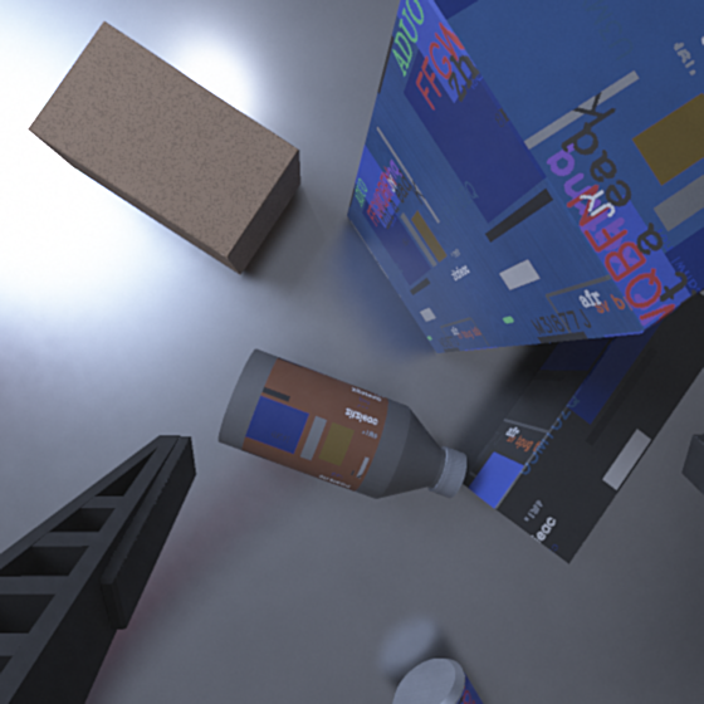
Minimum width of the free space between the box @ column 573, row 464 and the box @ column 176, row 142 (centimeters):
20.8 cm
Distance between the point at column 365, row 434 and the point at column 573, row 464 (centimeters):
12.2 cm
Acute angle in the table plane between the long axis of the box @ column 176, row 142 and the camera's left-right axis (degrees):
32 degrees
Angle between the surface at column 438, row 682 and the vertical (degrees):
0 degrees
